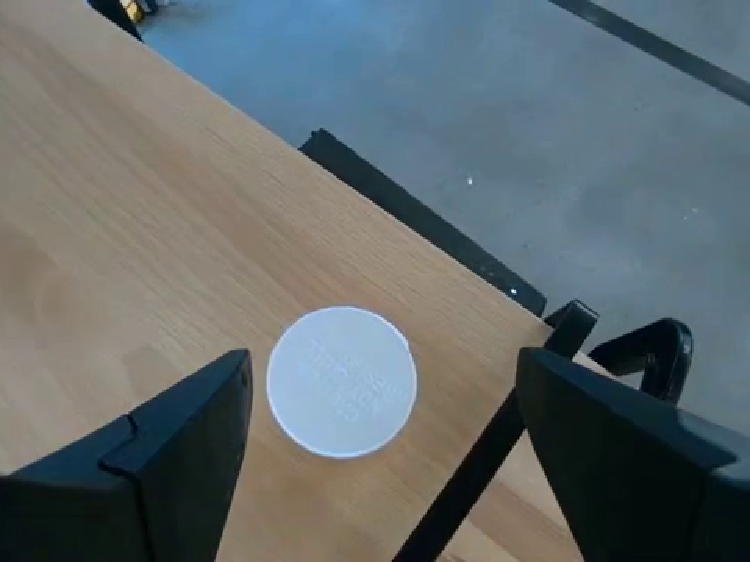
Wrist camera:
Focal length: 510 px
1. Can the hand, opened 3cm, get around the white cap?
No
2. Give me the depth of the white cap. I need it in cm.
About 15.0cm
